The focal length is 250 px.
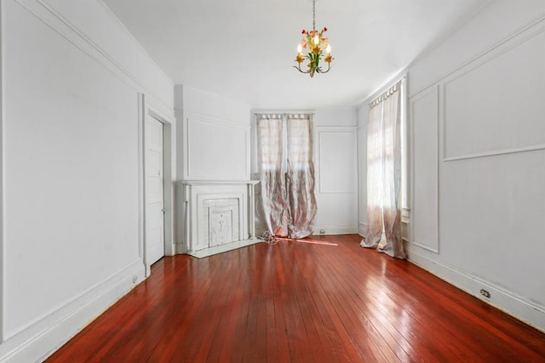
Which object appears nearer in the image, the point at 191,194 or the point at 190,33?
the point at 190,33

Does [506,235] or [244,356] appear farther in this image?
[506,235]

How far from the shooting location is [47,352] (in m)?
1.71

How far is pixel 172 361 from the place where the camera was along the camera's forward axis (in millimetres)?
1655

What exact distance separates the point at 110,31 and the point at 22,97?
1319 millimetres

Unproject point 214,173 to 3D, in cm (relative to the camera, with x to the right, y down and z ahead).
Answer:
(-110, -15, 477)

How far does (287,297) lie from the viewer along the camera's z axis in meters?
2.60

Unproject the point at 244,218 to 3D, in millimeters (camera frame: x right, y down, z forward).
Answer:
(-591, 760, 5218)

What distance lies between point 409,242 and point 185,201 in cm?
358

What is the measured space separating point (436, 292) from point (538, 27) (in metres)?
2.55

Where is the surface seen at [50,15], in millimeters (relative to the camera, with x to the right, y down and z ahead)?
(-1578, -1182, 1788)

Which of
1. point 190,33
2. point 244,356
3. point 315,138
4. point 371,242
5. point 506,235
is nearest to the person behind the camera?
point 244,356

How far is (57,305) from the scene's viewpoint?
1797 mm

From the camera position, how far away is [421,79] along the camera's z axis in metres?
3.47

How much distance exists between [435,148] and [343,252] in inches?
84.3

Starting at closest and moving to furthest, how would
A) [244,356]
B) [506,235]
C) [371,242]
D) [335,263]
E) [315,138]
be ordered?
[244,356], [506,235], [335,263], [371,242], [315,138]

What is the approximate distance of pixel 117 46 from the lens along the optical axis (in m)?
2.59

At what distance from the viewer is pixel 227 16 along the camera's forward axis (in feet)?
8.30

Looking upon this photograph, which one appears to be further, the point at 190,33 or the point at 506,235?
the point at 190,33

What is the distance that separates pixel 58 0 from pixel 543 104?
149 inches

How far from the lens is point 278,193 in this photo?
218 inches

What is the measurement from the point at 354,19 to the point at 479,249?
8.81 feet

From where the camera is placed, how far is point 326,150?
5768mm
